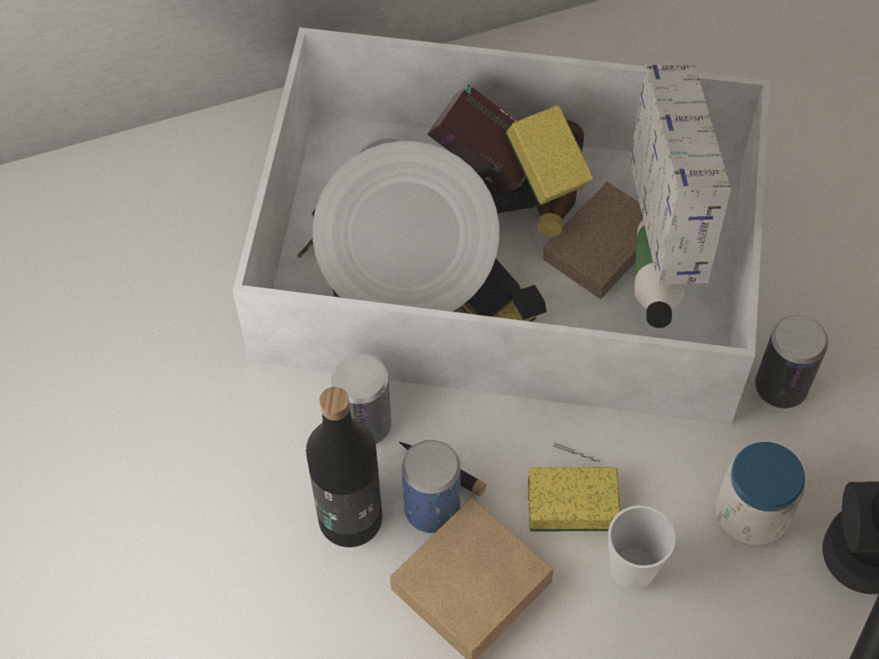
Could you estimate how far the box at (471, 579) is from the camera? 1.76 m
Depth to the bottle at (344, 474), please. 1.66 m
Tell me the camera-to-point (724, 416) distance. 1.88 m
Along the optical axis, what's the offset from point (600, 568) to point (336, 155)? 0.29 m
